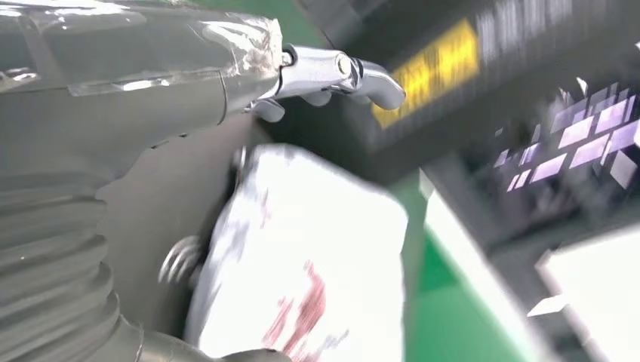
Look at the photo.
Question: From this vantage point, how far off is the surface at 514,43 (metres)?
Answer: Approx. 0.236 metres

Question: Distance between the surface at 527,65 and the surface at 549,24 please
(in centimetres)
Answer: Approx. 2.8 centimetres

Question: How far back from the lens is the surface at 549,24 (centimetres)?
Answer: Approx. 22.3 centimetres

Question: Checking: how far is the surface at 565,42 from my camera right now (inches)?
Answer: Approx. 8.9 inches

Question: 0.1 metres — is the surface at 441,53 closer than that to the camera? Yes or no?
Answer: No

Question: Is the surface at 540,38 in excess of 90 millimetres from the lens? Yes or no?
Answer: Yes

